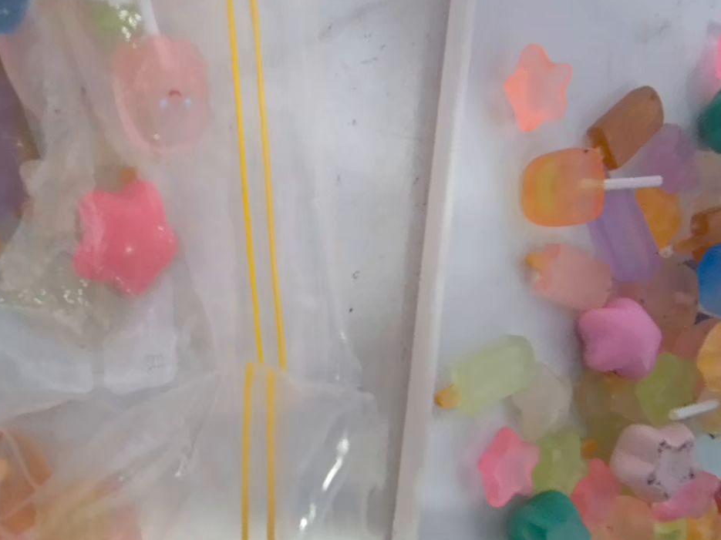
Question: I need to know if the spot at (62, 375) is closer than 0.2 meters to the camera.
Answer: yep

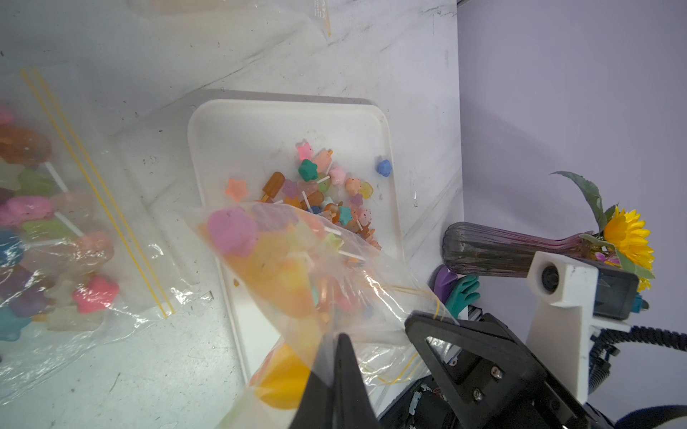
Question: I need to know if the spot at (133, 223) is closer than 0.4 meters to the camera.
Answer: yep

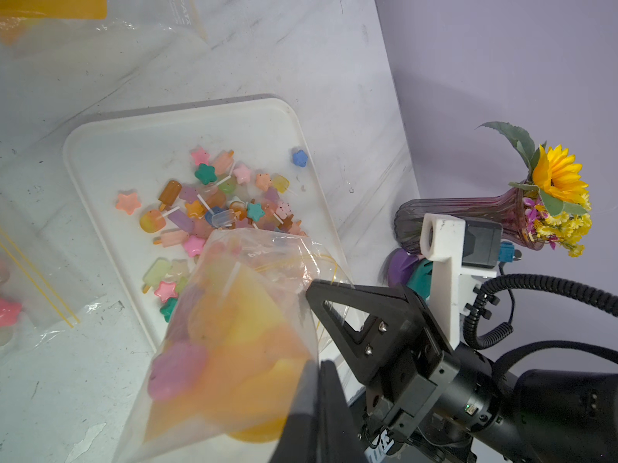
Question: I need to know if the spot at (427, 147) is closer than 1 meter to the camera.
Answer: yep

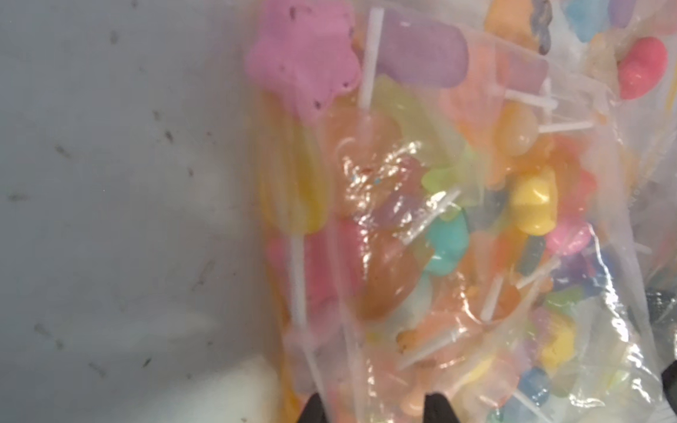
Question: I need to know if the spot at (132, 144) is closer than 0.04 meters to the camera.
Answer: nope

